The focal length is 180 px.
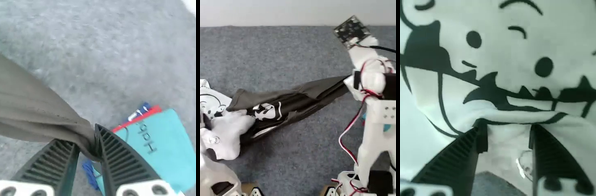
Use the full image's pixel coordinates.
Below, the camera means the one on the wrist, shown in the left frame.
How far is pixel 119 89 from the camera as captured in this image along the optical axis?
345 millimetres

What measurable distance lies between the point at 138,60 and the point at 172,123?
134mm

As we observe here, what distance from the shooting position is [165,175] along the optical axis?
0.291 m

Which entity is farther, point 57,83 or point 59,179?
point 57,83

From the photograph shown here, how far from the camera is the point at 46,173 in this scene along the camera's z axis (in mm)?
85

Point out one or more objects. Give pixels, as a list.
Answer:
- olive shirt [15,105]

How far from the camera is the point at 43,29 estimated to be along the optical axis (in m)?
0.310

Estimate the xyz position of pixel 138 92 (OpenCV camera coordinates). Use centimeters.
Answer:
(7.8, -1.1, 35.6)

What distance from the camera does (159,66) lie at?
373mm

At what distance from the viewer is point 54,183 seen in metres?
0.081

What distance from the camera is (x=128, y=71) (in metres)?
0.352

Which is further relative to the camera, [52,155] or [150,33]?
[150,33]

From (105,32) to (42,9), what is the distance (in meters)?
0.114

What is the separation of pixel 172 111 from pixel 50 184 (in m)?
0.288

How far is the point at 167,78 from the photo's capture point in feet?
1.237

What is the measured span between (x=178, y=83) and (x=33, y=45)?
290mm

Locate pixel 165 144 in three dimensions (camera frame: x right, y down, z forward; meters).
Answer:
(0.112, 0.076, 0.306)

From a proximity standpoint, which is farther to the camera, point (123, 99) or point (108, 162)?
point (123, 99)
